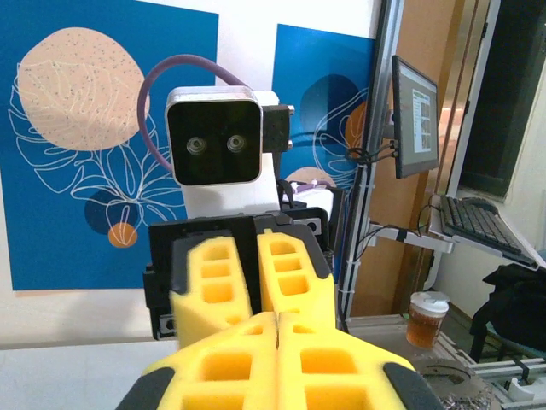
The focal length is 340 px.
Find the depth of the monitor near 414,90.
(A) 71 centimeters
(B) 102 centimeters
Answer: A
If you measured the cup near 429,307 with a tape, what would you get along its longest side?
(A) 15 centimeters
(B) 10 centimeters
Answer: A
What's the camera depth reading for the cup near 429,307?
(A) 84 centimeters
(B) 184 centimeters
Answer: A
